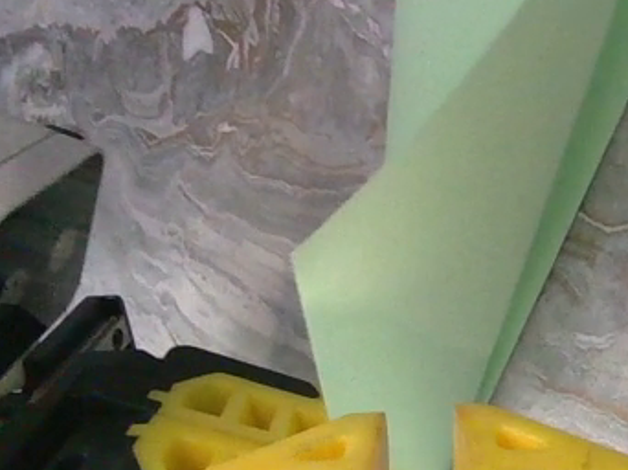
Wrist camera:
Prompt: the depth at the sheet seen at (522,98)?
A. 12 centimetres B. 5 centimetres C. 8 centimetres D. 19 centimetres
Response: A. 12 centimetres

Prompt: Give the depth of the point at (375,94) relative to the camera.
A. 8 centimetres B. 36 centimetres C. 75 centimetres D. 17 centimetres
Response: D. 17 centimetres

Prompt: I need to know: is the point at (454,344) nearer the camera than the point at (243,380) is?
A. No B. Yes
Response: B. Yes

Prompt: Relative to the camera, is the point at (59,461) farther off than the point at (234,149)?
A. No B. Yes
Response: A. No

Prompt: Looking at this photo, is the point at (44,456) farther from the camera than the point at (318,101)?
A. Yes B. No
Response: B. No

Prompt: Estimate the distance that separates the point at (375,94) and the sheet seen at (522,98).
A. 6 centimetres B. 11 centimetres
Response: A. 6 centimetres

